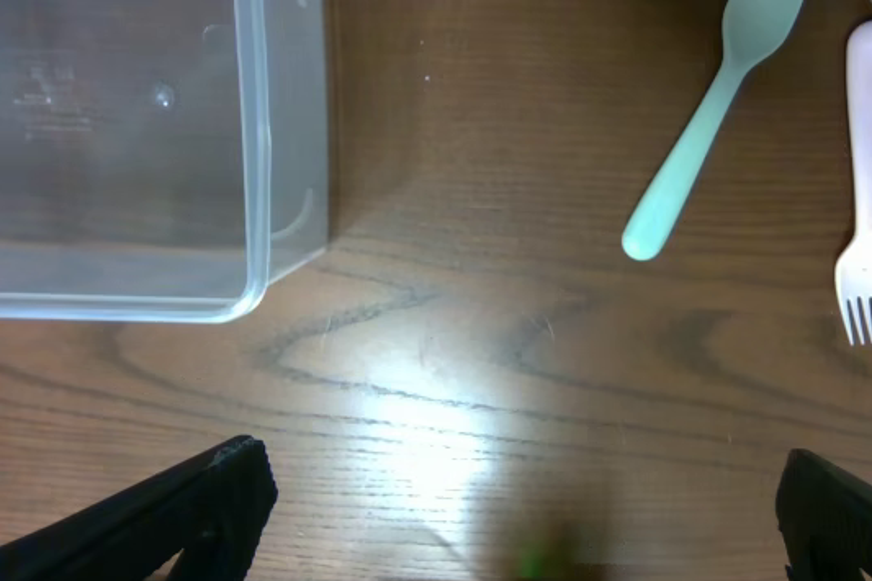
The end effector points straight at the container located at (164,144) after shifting 0.188 m left and 0.027 m up.
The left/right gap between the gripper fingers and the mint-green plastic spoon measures 0.070 m right.
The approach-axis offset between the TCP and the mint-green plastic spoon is 0.195 m.
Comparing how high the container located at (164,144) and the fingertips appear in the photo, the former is higher.
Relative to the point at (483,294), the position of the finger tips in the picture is lower.
